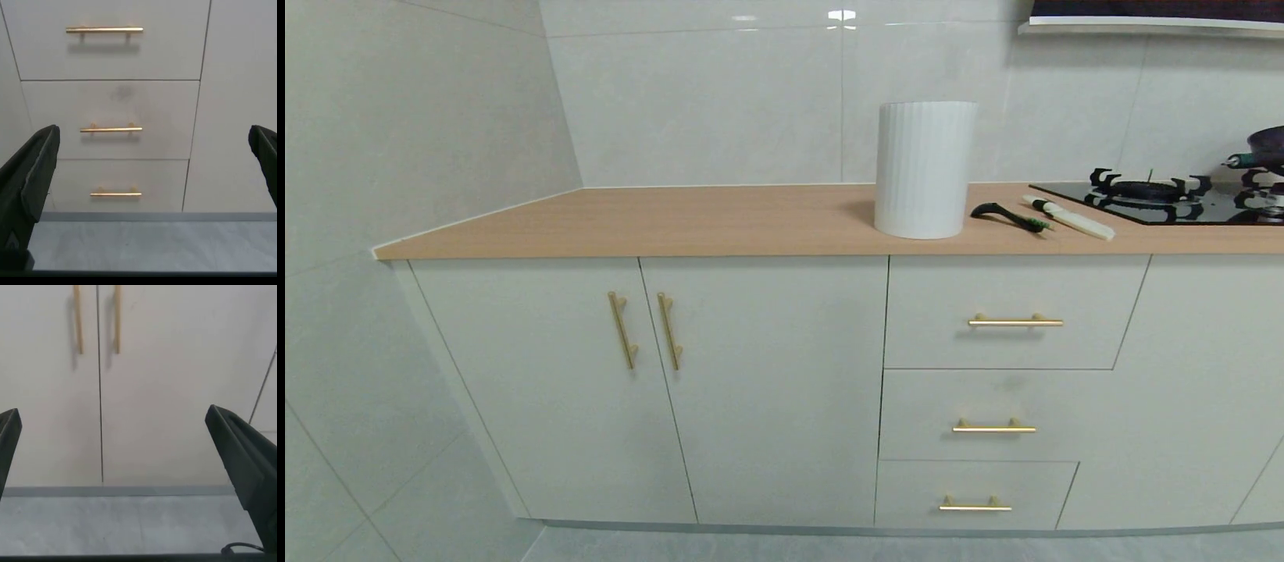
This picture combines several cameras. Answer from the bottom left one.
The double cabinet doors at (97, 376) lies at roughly 60.3 centimetres from the camera.
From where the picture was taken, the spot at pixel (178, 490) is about 91.0 centimetres away.
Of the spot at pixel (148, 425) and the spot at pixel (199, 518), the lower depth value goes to the spot at pixel (148, 425).
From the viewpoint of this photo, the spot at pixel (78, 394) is 62.2 centimetres away.
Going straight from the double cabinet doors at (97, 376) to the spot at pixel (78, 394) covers 6.8 centimetres.
